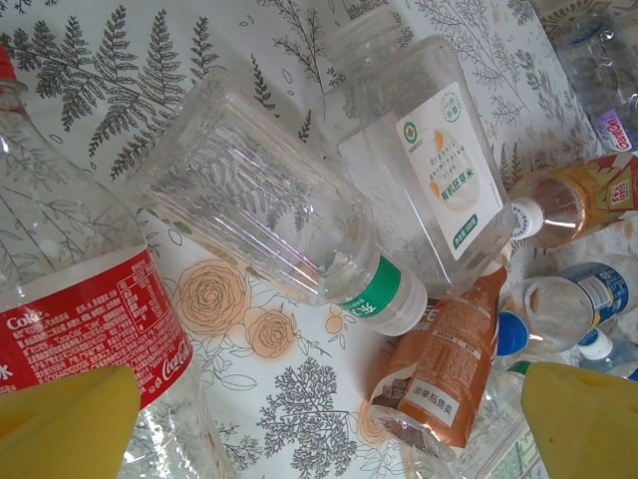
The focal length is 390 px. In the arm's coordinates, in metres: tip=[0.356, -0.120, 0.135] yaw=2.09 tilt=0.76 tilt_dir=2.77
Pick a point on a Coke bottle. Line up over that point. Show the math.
Coke bottle: pixel (80, 298)
Where the gripper would land: (183, 312)
Offset right in the picture ≈ -0.047 m
Offset up in the picture ≈ 0.019 m
Picture right, in the arm's axes = (cos(yaw), sin(yaw)) = (cos(2.09), sin(2.09)) = (-0.496, 0.868)
Picture up, in the arm's axes = (-sin(yaw), cos(yaw)) = (-0.868, -0.496)
Move = offset right × picture right + offset up × picture up = -0.047 × (-0.496, 0.868) + 0.019 × (-0.868, -0.496) = (0.007, -0.050) m
New position = tip + move = (0.356, -0.120) + (0.007, -0.050) = (0.363, -0.170) m
Length of the move = √(0.007² + (-0.050)²) = 0.050 m
Already lined up (within 0.02 m)? 0.050 ≥ 0.02, so no
